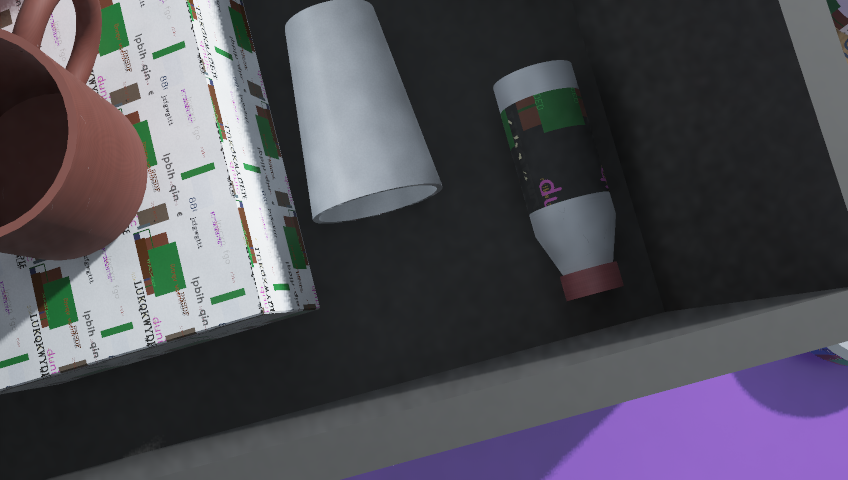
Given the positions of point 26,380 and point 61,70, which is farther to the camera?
point 26,380

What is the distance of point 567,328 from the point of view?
1.528 feet

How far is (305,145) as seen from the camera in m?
0.430

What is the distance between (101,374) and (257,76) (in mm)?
179

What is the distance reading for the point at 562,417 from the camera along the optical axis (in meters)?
0.247

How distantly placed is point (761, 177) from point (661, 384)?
0.326 ft

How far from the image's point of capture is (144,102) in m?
0.384

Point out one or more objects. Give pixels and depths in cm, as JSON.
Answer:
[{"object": "bottle", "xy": [561, 174], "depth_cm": 43.2}]

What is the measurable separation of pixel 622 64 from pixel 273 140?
17.6 cm

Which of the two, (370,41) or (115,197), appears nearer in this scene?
(115,197)

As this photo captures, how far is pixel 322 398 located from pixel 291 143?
0.139 meters

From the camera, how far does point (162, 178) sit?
38.0 cm

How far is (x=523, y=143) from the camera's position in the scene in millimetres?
442

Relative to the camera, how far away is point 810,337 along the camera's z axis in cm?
24.9

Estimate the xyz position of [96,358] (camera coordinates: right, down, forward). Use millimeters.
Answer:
(-145, 52, 385)

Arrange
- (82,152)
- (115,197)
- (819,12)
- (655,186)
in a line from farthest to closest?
(655,186) → (115,197) → (82,152) → (819,12)

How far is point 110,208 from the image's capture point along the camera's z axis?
0.348 metres

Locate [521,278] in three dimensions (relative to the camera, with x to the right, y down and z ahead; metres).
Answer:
(0.053, 0.021, 0.469)
